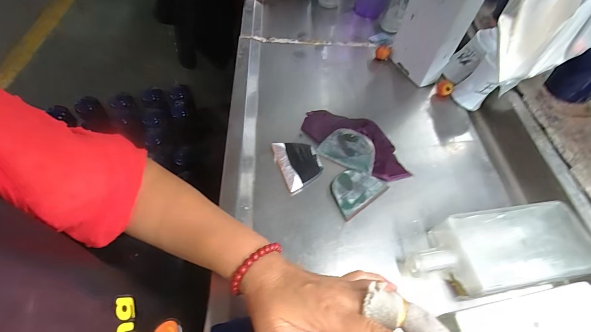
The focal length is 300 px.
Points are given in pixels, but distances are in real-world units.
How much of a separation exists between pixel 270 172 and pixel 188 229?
171 mm

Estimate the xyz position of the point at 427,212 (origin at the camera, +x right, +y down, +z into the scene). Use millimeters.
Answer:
(188, 66, 420)

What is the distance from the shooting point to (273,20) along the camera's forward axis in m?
0.76

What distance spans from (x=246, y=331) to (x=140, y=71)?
64.15 inches

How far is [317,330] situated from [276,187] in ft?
0.74

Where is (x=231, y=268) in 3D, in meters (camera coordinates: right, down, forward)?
(-0.059, 0.095, 0.273)

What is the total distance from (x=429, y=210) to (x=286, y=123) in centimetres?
38.7

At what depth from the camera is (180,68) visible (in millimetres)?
1342

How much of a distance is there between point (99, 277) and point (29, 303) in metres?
0.06

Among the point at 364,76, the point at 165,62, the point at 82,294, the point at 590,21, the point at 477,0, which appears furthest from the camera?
the point at 165,62

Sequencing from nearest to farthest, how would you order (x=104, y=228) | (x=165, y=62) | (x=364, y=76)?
(x=104, y=228)
(x=364, y=76)
(x=165, y=62)

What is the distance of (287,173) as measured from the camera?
16.92 inches

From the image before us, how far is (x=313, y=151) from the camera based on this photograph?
1.492ft

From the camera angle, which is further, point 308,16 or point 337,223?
point 308,16

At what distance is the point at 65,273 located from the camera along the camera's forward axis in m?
0.20

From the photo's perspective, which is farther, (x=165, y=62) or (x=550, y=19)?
(x=165, y=62)

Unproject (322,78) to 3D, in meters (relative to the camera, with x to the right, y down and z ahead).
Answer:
(0.052, -0.171, 0.580)

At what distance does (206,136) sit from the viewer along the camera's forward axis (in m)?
1.18

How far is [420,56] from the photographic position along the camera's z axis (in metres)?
0.54

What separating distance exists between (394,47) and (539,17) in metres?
0.29

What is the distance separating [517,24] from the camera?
32.4cm

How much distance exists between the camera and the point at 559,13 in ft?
0.97
